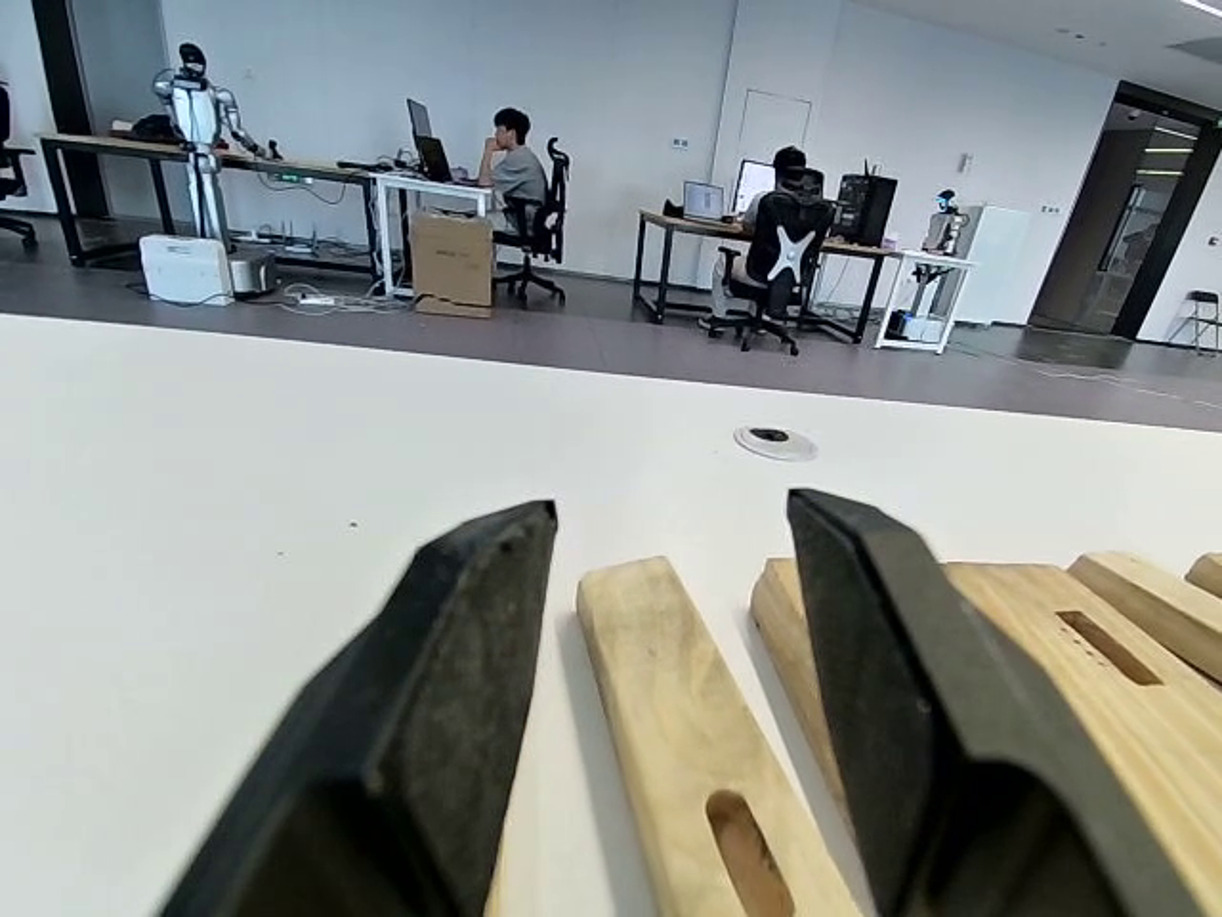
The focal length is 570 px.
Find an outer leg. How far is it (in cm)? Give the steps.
Position in the image: (669, 717)
Opposite edges: (627, 796), (759, 727)
Size in the image = √((759 − 627)² + (796 − 727)²) = 149 px
Real size ≈ 3.9 cm
Distance from the camera = focal length × real size / size in the image = 570 × 3.9 / 149 = 14.9 cm
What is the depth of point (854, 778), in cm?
7.3
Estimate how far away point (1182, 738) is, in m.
0.167
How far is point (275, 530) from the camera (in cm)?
24.7
